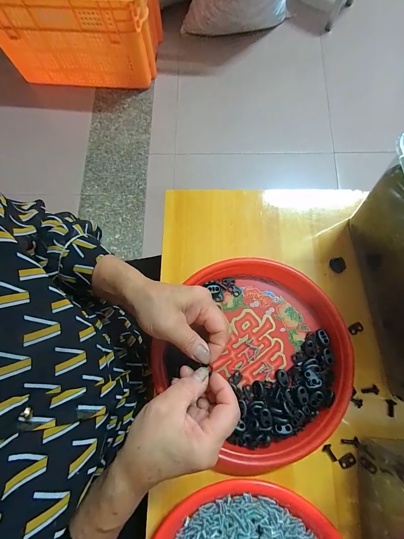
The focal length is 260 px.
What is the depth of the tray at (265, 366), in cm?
32.7
